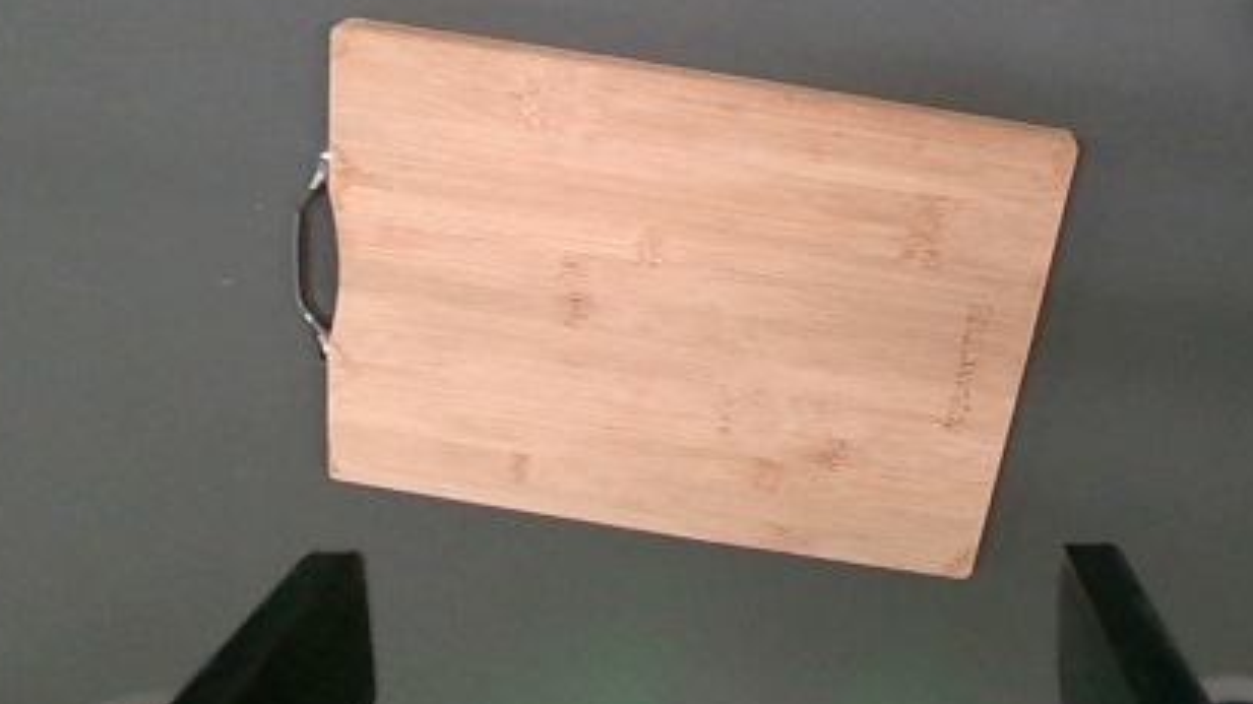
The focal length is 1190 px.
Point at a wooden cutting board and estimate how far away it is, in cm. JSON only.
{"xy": [650, 300], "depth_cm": 55.1}
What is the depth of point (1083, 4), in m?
0.507
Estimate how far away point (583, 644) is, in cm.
63.6
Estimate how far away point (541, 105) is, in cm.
52.2
